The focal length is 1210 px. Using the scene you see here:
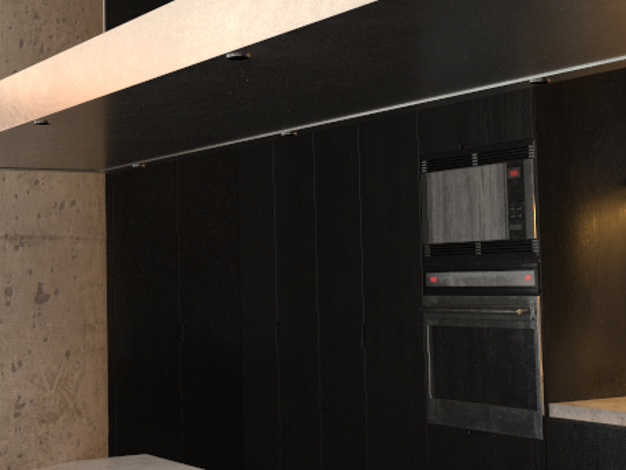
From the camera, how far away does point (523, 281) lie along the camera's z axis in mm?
4665

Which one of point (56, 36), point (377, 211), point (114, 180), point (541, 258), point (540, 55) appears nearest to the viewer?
point (540, 55)

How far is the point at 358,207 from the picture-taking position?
5.54 meters

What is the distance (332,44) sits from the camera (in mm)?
1413

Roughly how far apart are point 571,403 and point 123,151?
2.60m

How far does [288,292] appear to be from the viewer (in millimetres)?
6027

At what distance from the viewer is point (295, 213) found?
598 centimetres

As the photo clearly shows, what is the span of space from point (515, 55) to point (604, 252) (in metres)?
3.39

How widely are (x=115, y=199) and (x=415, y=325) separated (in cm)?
174

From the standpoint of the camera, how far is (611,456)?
431 centimetres

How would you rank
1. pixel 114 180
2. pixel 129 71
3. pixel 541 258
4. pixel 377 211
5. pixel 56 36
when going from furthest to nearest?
1. pixel 114 180
2. pixel 377 211
3. pixel 541 258
4. pixel 56 36
5. pixel 129 71

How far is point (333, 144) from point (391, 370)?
1098mm

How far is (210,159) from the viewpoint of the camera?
20.9 feet

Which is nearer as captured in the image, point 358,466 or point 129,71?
point 129,71

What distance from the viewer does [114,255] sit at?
237 inches

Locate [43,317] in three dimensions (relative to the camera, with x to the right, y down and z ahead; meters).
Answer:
(-0.71, 0.22, 3.17)

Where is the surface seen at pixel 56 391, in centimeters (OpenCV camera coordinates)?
(-68, 42, 321)

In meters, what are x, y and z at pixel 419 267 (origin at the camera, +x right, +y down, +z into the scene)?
(0.45, 0.14, 5.17)

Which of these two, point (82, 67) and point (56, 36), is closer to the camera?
point (82, 67)

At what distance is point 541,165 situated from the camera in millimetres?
4634

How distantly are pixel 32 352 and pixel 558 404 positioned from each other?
2.18 m

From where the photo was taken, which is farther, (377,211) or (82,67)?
(377,211)

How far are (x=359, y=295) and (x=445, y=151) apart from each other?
2.82 feet
